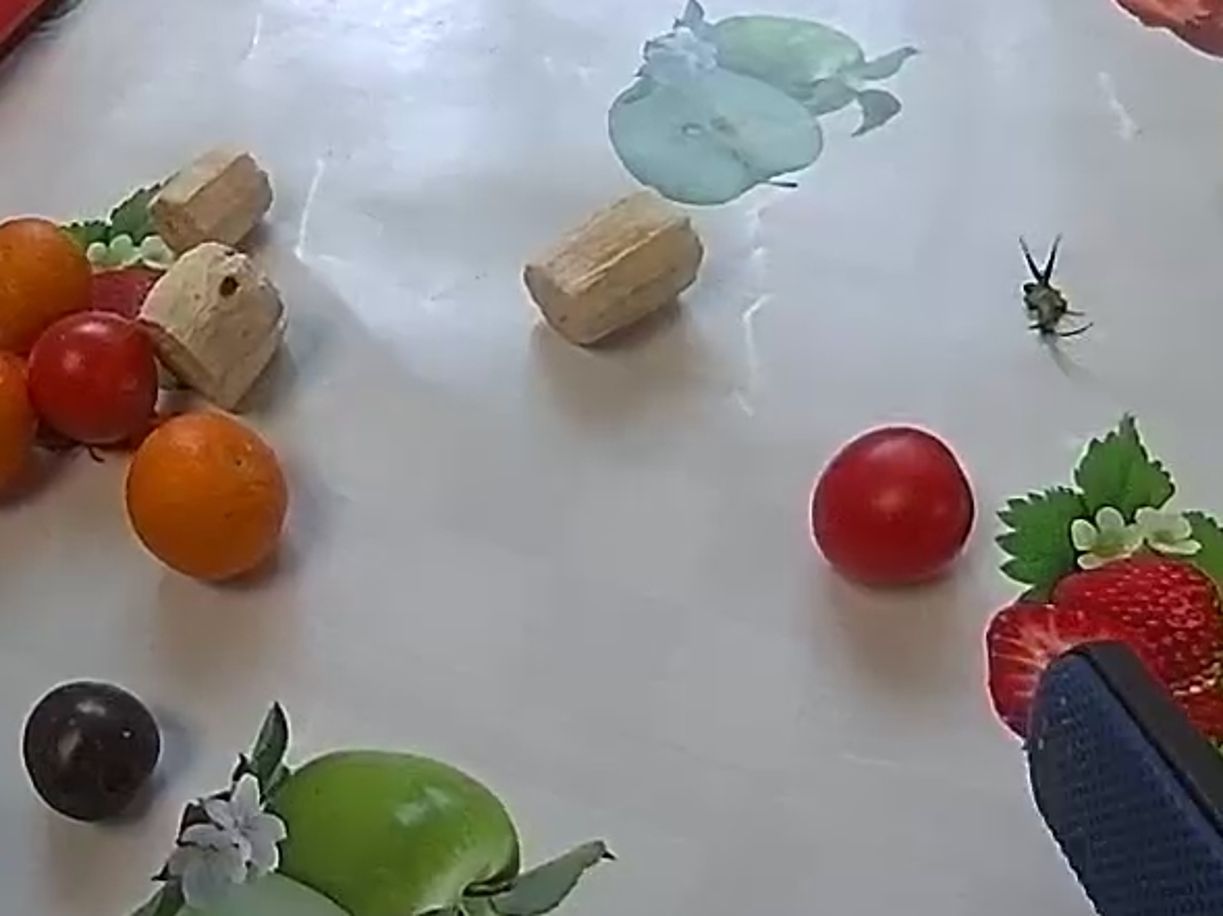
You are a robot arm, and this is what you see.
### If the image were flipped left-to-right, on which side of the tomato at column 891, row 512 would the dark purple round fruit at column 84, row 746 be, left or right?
Right.

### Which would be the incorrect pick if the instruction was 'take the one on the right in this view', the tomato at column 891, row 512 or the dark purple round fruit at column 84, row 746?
The dark purple round fruit.

